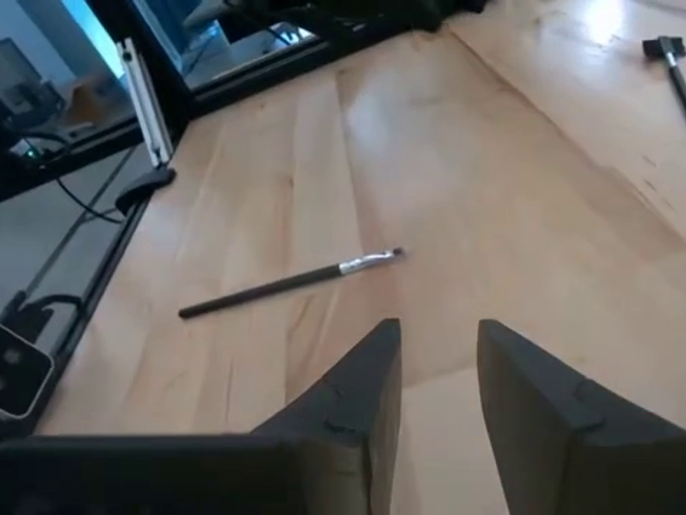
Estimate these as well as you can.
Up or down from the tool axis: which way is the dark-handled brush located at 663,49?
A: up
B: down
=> A
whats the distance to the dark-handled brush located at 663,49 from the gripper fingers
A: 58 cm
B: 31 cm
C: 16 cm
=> B
